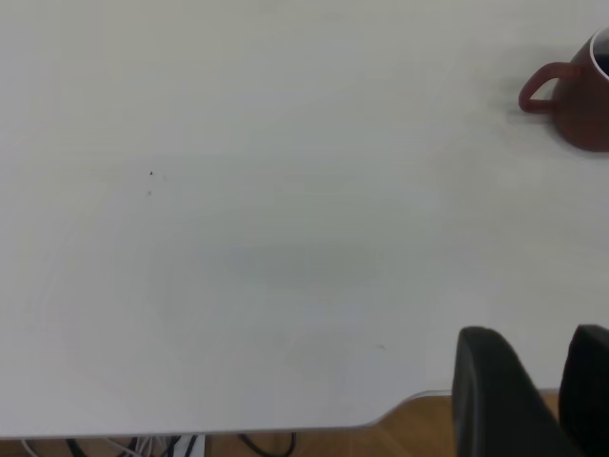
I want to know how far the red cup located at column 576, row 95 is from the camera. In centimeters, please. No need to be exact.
51 cm
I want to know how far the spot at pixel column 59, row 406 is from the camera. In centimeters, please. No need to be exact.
45 cm
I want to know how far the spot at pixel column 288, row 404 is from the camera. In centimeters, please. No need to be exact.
45 cm
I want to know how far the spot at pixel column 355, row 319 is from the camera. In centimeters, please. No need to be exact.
48 cm
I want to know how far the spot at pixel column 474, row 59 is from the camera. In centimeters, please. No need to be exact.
59 cm
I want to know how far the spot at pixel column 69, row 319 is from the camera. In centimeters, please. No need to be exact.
48 cm
